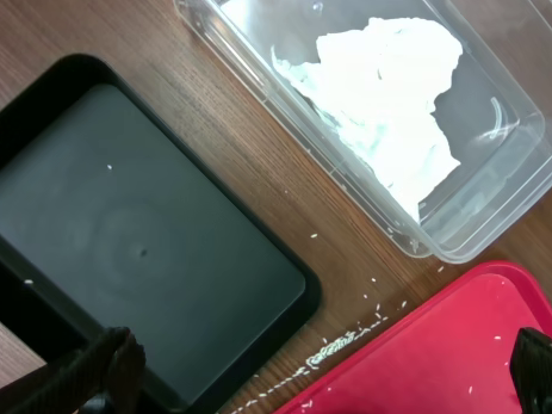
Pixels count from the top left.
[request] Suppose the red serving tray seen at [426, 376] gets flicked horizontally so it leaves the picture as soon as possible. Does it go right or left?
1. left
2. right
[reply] 2. right
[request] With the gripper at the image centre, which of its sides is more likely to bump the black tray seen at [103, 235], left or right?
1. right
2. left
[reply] 2. left
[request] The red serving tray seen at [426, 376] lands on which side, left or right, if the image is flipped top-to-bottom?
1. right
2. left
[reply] 1. right
